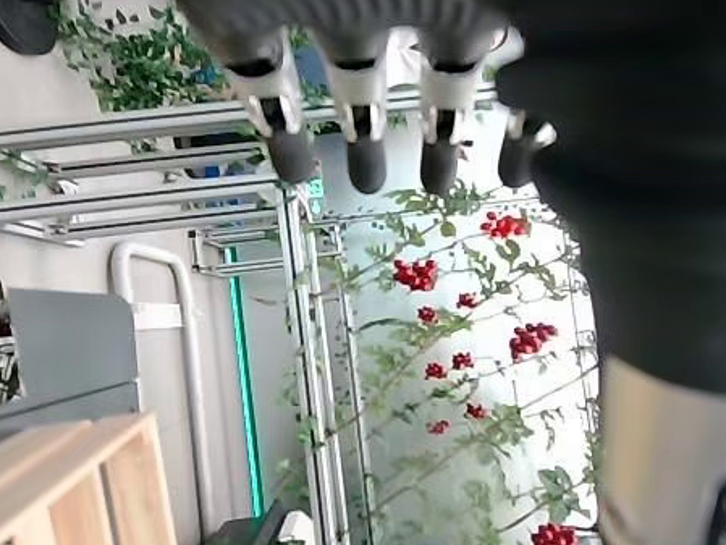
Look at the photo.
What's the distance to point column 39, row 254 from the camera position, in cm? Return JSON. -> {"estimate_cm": 109.7}
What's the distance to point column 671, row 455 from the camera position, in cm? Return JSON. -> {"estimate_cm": 6.3}
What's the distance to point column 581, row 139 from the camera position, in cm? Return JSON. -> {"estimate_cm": 6.0}
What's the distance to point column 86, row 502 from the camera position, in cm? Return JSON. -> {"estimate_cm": 40.2}
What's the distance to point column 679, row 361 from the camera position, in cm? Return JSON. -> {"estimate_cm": 5.8}
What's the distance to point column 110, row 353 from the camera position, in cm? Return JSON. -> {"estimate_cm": 60.8}
